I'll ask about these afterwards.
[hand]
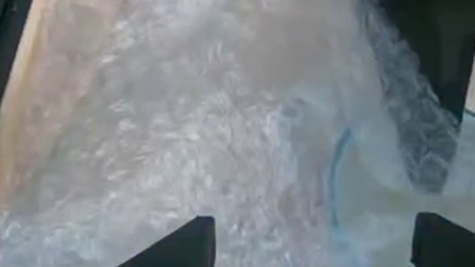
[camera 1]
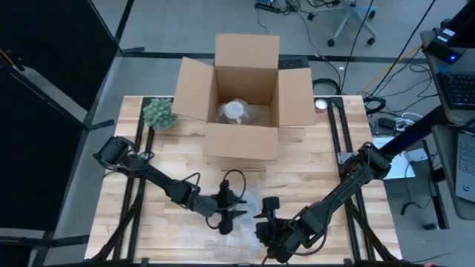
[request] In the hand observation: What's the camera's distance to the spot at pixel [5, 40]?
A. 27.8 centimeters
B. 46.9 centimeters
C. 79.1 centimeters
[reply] A
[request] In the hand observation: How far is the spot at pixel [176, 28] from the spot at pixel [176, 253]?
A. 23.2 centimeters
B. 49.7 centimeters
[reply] A
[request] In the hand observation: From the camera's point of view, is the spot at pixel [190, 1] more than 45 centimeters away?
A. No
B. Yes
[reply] A
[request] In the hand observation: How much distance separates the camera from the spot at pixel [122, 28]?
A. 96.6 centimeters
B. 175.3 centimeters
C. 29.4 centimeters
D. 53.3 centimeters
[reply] C
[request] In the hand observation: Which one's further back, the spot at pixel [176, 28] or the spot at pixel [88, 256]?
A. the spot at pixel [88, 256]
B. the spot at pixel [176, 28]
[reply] B
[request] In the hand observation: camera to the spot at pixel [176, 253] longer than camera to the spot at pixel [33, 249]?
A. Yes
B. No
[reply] B
